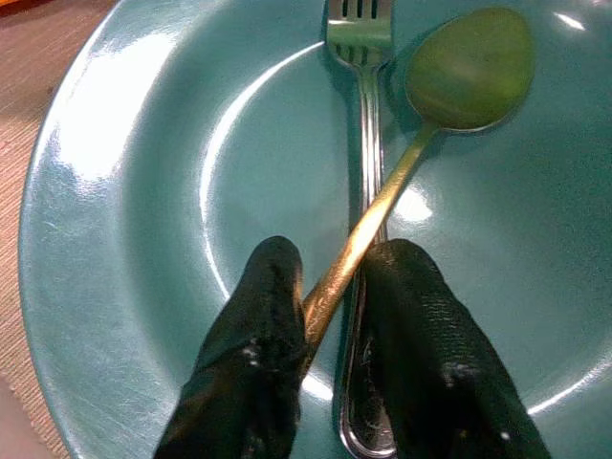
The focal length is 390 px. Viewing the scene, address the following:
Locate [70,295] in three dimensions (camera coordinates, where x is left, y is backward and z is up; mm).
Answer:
(58, -94, -17)

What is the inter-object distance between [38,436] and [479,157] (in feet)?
0.464

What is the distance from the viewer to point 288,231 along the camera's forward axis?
0.112 metres

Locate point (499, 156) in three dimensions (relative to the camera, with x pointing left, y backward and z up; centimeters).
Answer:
(-5.8, -11.6, 2.1)

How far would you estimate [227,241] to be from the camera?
0.367ft

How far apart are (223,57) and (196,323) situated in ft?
0.262

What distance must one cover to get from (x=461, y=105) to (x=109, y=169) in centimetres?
10.2

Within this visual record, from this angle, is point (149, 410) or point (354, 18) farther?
point (354, 18)

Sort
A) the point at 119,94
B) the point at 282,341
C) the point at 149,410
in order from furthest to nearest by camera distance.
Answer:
the point at 119,94 > the point at 149,410 > the point at 282,341

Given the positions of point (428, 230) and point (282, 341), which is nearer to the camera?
point (282, 341)

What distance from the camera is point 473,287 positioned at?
0.350 ft

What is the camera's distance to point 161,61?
11.4cm

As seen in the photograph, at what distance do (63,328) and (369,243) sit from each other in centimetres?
7.8

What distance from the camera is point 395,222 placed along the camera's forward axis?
4.43 inches

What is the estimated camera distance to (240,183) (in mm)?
117

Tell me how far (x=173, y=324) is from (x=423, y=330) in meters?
0.063

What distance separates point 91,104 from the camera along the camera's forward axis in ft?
0.357

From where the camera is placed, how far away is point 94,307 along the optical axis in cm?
9.5

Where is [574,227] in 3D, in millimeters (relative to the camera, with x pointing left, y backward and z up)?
(-76, -109, 0)

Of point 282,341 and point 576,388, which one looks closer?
point 282,341

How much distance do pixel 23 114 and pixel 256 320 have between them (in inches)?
5.19

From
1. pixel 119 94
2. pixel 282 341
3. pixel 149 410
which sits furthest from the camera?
pixel 119 94

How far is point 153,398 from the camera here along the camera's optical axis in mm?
89
